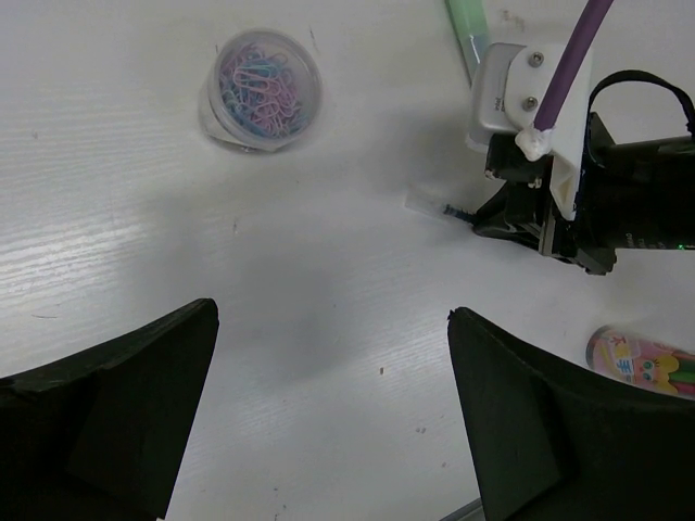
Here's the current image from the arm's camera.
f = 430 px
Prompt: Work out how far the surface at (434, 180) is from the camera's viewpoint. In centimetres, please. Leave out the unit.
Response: 32.4

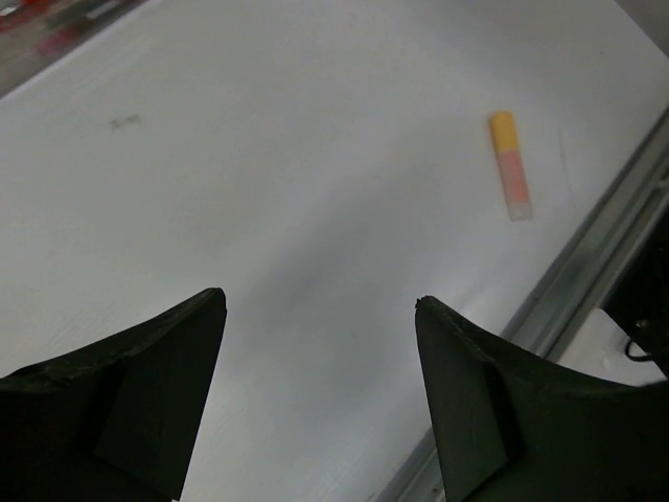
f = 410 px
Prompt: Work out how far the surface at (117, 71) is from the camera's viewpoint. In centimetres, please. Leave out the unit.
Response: 36.1

